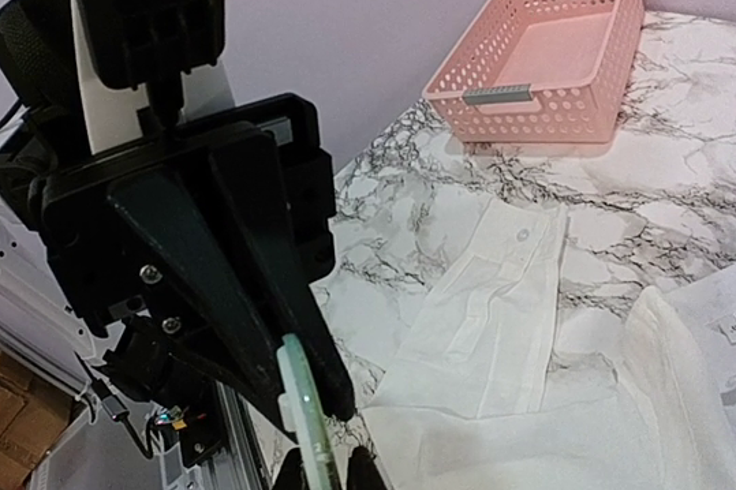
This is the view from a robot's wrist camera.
To hold on to the garment near (626, 470) for as long as possible while panning, which way should the camera go, right or left?
Answer: right
Would shoving the pink basket near (568, 90) leftward bring it closer to the middle of the picture?
Answer: yes
